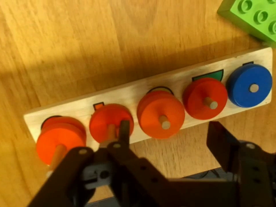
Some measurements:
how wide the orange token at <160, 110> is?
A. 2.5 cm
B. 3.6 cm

B

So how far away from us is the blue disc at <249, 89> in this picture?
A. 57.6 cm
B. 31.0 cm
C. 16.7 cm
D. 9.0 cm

C

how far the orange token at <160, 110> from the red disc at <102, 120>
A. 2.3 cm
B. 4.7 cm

B

